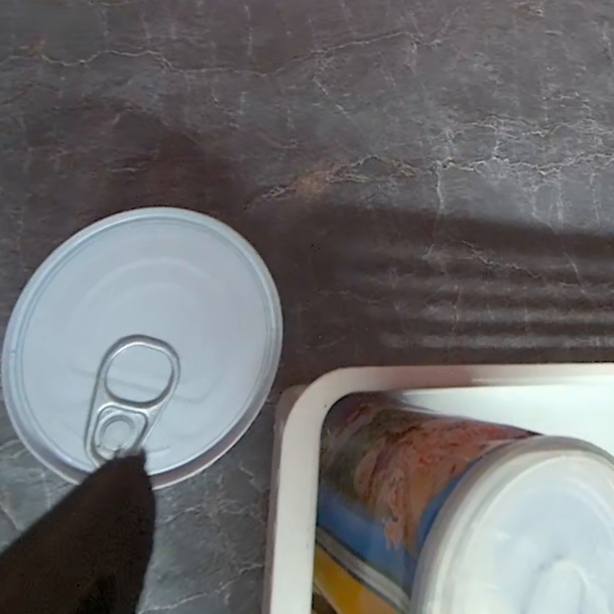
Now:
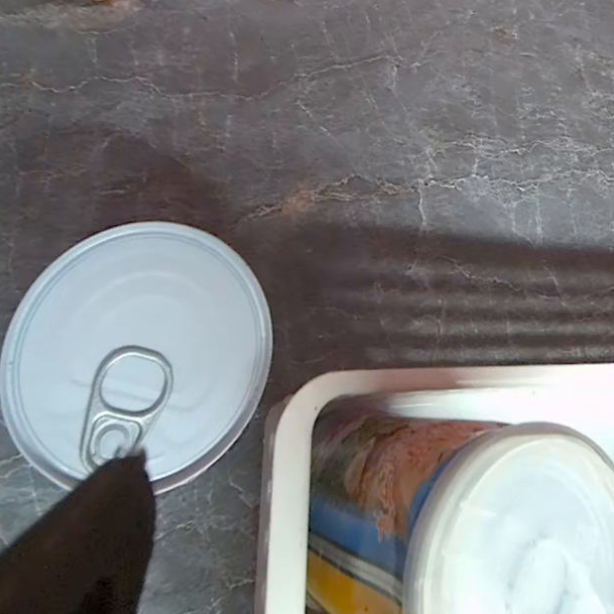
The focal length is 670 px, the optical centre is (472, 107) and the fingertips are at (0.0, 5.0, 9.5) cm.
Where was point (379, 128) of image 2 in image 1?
[397, 107]
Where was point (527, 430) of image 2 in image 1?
[546, 446]
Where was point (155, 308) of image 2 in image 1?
[162, 296]
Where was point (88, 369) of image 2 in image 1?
[93, 358]
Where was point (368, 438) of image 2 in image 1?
[379, 436]
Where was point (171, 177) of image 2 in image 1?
[182, 155]
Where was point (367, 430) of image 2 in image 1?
[378, 427]
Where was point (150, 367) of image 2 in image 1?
[156, 357]
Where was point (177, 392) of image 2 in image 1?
[184, 383]
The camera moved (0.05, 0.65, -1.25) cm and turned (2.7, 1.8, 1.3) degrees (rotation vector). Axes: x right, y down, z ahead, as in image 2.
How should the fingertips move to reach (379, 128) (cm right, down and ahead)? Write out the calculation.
In image 1: (397, 107)
Lens distortion: small, but non-square pixels can throw off triangulation
Depth by eye ~ 33.5 cm
Right of the camera = (x - centre x) * depth / focal length = (379 - 472) * 33.5 / 670 = -4.7 cm
Down from the camera = (y - centre y) * depth / focal length = (128 - 107) * 33.5 / 670 = 1.1 cm
From the fingertips = (right, down, depth) - fingertips = (-4.7, 1.1, 33.5) - (0.0, 5.0, 9.5) = (-4.7, -3.9, 24.0) cm
Between the fingers? no
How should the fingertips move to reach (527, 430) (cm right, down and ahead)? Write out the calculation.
In image 1: (546, 446)
Lens distortion: small
Without the rotation = (546, 446) rotated by (-2.7, -1.8, -1.3) degrees = (535, 484)
Disparity in y = 484 - 430 = 54 px
Pixels from centre = 484 - 107 = 377 px
Depth = (focal length * move down - pixels from centre * move ahead) / disparity = (670 * 0.65 - 377 * (-1.25)) / 54 = (435.5 - (-471.25)) / 54 = 906.75 / 54 = 16.8 cm
Right of the camera ~ 1.4 cm
Down from the camera ~ 7.6 cm
From the fingertips = (right, down, depth) - fingertips = (1.4, 7.6, 16.8) - (0.0, 5.0, 9.5) = (1.4, 2.6, 7.3) cm
Between the fingers? no
